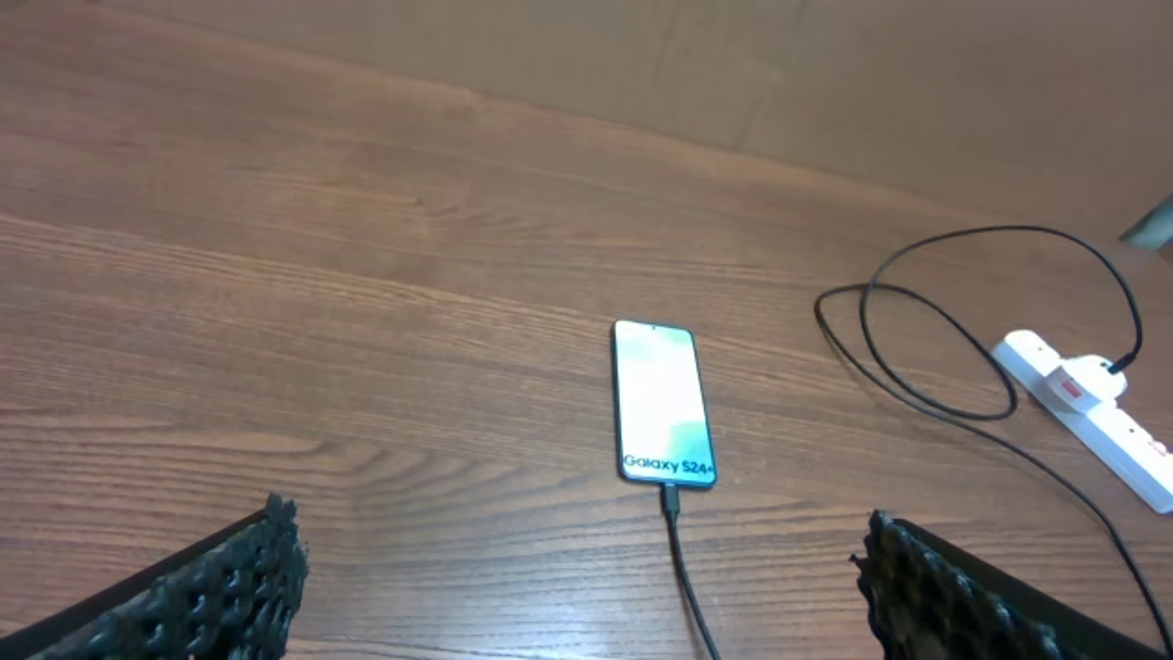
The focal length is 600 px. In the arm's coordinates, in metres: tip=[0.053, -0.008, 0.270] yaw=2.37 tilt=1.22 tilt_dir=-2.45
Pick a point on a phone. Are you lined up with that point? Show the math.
Phone: at (662, 420)
Spot straight below the gripper: below the image
Error right in the image ≈ 0.138 m
Error up in the image ≈ 0.229 m
Image right, in the arm's axes = (cos(yaw), sin(yaw)) = (cos(2.37), sin(2.37)) = (-0.717, 0.697)
Image up, in the arm's axes = (-sin(yaw), cos(yaw)) = (-0.697, -0.717)
Move = error right × image right + error up × image up = 0.138 × (-0.717, 0.697) + 0.229 × (-0.697, -0.717) = (-0.259, -0.068) m
Target = tip + move = (0.053, -0.008) + (-0.259, -0.068) = (-0.206, -0.076) m
Distance to move = √((-0.259)² + (-0.068)²) = 0.268 m
Lined up (within 0.02 m)? 0.268 ≥ 0.02, so no
